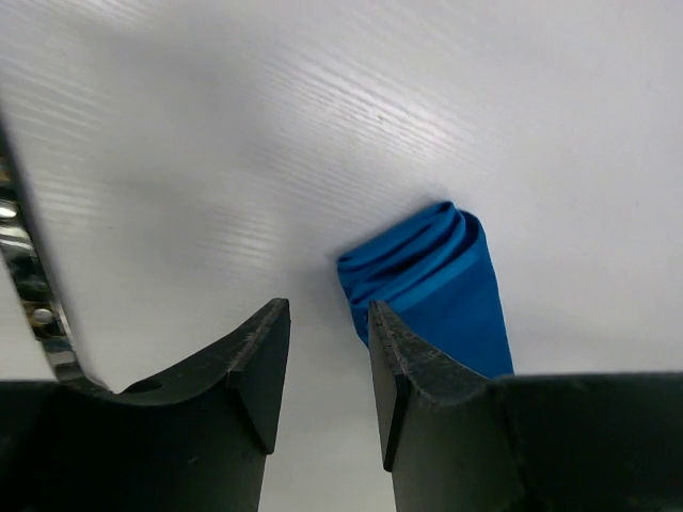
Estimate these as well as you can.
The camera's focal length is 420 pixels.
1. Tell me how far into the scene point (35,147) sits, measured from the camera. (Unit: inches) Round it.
About 6 inches from the camera.
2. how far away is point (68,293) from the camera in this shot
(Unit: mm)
Maybe 182 millimetres.
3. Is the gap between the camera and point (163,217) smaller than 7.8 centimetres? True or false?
False
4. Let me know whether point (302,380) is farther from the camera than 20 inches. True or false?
False
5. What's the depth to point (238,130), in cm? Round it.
Depth: 18 centimetres.
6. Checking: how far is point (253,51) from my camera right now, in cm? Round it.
I'd estimate 17 centimetres.
